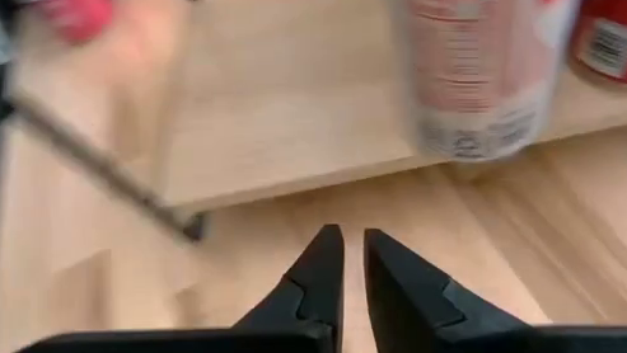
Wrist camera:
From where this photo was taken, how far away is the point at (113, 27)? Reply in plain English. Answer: From where the picture was taken, the point at (113, 27) is about 44.5 centimeters away.
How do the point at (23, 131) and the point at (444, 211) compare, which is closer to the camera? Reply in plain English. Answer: Of the point at (23, 131) and the point at (444, 211), the lower depth value goes to the point at (444, 211).
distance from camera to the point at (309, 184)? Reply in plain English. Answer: Measured from the camera, the point at (309, 184) is 21.8 centimeters away.
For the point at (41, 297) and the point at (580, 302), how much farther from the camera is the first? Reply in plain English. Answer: The distance from the camera to the point at (41, 297) minus the distance to the point at (580, 302) comes out to 9.2 centimeters.
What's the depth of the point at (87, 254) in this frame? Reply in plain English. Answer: The z-distance from the camera to the point at (87, 254) is 28.6 centimeters.
